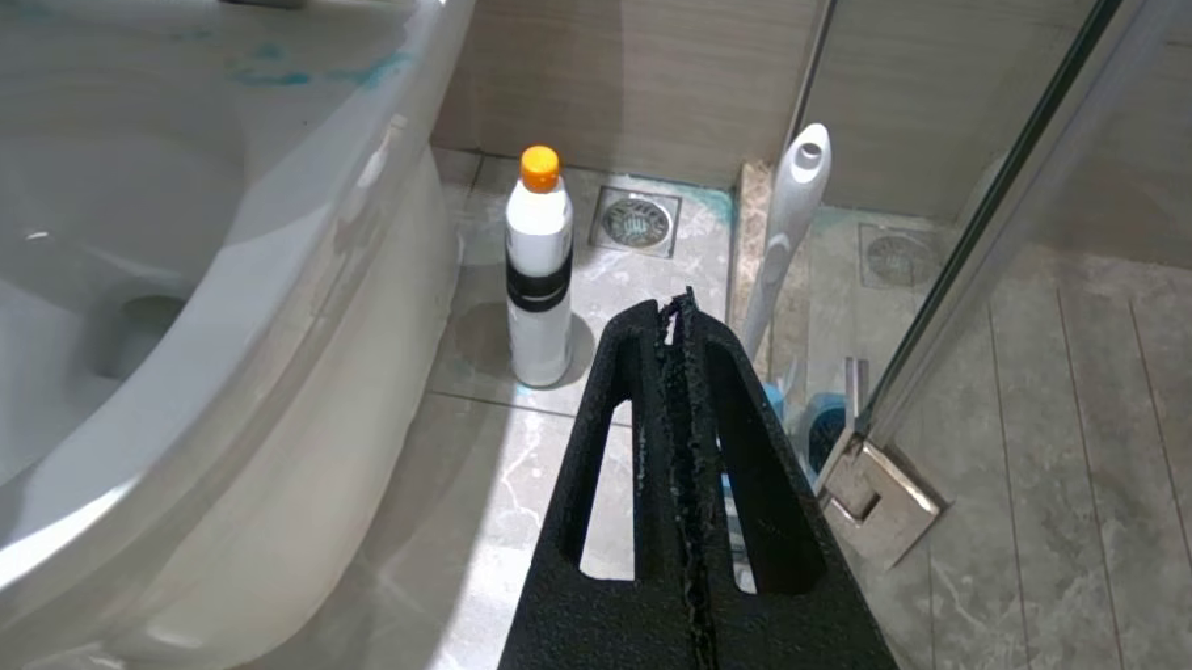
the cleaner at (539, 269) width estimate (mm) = 60
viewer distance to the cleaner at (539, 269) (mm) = 742
